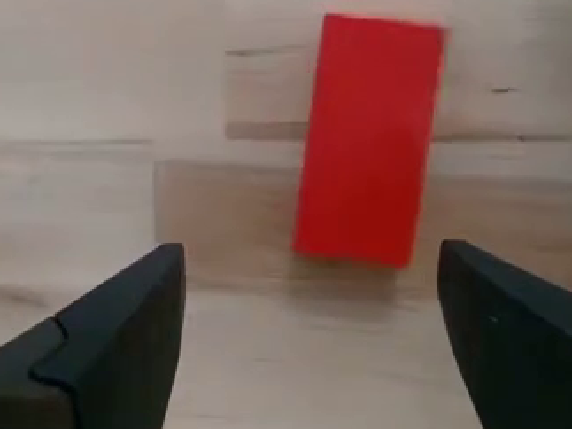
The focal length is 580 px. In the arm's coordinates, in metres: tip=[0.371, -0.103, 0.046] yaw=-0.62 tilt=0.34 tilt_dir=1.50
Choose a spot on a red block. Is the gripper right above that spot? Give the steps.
Red block: at (381, 55)
Going straight down, the gripper lands at: (334, 230)
Error right in the image ≈ 0.011 m
Error up in the image ≈ 0.043 m
Image right, in the arm's axes = (cos(yaw), sin(yaw)) = (cos(-0.62), sin(-0.62)) = (0.814, -0.581)
Image up, in the arm's axes = (-sin(yaw), cos(yaw)) = (0.581, 0.814)
Move = error right * image right + error up * image up = 0.011 * (0.814, -0.581) + 0.043 * (0.581, 0.814) = (0.034, 0.029) m
New position = tip + move = (0.371, -0.103) + (0.034, 0.029) = (0.405, -0.074) m
Distance to move = sqrt(0.034^2 + 0.029^2) = 0.045 m
Lined up (within 0.02 m)? 0.045 >= 0.02, so no
